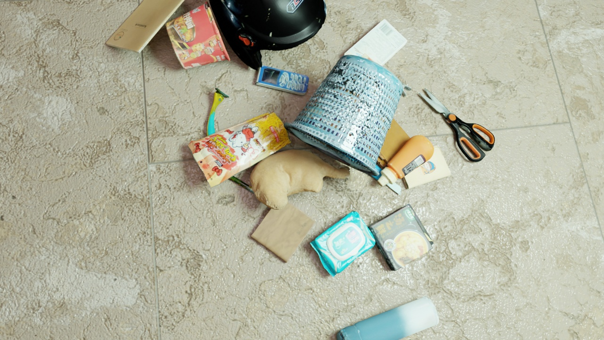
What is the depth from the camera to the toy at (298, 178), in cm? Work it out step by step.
Opposite edges: (263, 204), (346, 167)
Actual size parallel to the image plane ≈ 20.2 cm
Apparent size = sqrt((346 - 263)^2 + (204 - 167)^2) = 91 px
Focal length ≈ 430 px
Distance = focal length * actual size / apparent size = 430 * 20.2 / 91 = 95.5 cm
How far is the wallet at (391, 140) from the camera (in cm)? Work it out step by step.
Opposite edges: (404, 130), (376, 163)
Actual size parallel to the image plane ≈ 10.3 cm
Apparent size = sqrt((404 - 376)^2 + (163 - 130)^2) = 43 px
Distance = focal length * actual size / apparent size = 430 * 10.3 / 43 = 103.0 cm
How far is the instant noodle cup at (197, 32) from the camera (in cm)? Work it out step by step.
Opposite edges: (186, 12), (206, 64)
Actual size parallel to the image plane ≈ 12.8 cm
Apparent size = sqrt((206 - 186)^2 + (64 - 12)^2) = 56 px
Distance = focal length * actual size / apparent size = 430 * 12.8 / 56 = 98.3 cm
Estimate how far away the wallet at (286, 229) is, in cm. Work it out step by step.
Opposite edges: (298, 209), (268, 249)
Actual size parallel to the image plane ≈ 11.2 cm
Apparent size = sqrt((298 - 268)^2 + (249 - 209)^2) = 50 px
Distance = focal length * actual size / apparent size = 430 * 11.2 / 50 = 96.3 cm
